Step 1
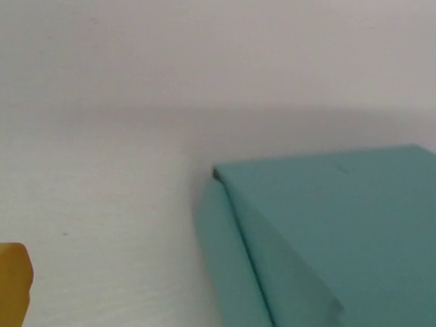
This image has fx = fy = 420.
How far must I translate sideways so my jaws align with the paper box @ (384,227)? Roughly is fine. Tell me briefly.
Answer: About 67 mm right, I think.
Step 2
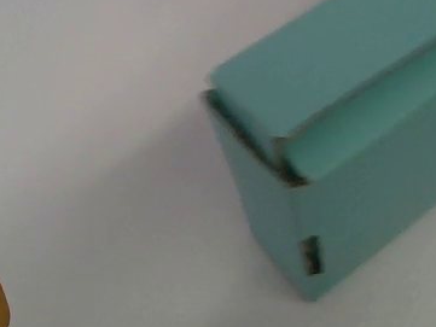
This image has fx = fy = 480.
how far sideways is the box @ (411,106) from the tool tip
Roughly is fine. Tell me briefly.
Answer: 45 mm right, approximately.
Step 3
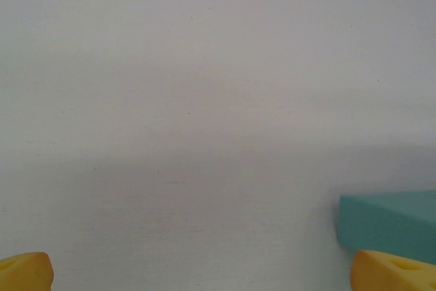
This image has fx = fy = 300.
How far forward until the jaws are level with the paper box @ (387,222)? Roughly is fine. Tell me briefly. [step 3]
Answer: About 88 mm.
